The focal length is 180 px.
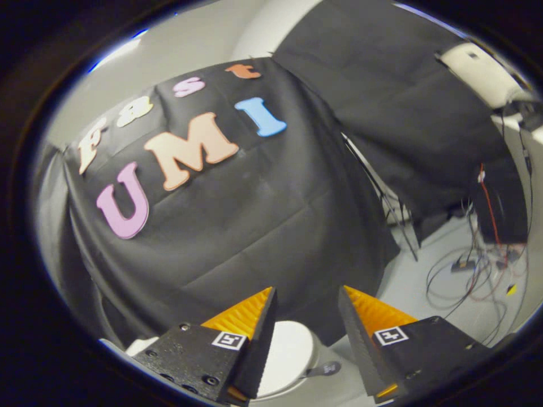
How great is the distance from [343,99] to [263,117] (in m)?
0.439

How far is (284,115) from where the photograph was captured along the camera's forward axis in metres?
0.751

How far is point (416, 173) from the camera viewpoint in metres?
0.683

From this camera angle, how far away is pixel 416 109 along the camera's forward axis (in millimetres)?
490

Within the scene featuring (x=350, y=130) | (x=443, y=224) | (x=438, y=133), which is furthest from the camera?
(x=350, y=130)

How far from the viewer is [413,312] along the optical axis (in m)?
0.322

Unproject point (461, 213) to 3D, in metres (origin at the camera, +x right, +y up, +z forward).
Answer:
(0.887, -0.048, 0.500)

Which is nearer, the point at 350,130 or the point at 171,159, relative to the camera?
the point at 171,159

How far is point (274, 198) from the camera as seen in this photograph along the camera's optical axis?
2.198ft

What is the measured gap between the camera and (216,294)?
22.41 inches

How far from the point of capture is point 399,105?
54.0 cm

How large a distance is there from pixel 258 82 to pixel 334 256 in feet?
3.428

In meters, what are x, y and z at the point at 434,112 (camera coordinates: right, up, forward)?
(0.646, 0.463, 0.427)

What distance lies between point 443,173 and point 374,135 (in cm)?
41.2

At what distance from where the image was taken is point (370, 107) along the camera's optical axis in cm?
66.2

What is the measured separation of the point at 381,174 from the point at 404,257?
1.624 ft

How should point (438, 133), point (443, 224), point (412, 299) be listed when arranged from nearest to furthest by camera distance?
point (412, 299), point (438, 133), point (443, 224)

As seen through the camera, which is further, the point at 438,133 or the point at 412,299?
the point at 438,133

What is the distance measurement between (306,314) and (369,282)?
0.298 meters

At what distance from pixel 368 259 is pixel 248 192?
0.575 metres

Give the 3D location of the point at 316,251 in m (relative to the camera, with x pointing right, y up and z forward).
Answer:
(0.157, -0.198, 0.622)

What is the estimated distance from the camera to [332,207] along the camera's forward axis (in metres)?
0.683

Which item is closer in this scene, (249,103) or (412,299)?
(412,299)
